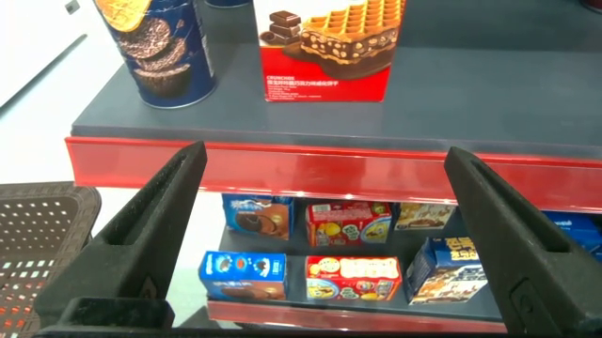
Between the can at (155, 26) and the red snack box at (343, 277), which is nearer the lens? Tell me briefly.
The closer one is the can.
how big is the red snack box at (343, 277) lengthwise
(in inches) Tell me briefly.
Approximately 5.7 inches.
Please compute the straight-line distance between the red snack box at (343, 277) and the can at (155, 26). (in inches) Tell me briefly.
I'd say 16.2 inches.
